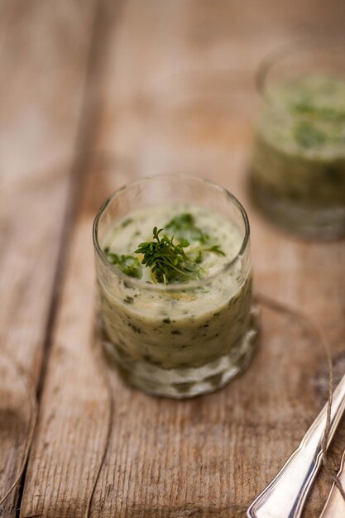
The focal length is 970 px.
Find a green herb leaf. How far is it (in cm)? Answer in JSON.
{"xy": [168, 259], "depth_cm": 45.1}
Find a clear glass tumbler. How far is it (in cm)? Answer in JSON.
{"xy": [176, 312], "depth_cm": 44.7}
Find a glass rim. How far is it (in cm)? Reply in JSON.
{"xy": [177, 285], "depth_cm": 43.5}
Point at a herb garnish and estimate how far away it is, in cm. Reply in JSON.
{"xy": [170, 252], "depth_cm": 45.2}
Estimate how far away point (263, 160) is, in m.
0.565
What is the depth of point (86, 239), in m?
0.572
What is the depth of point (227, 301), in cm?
45.2
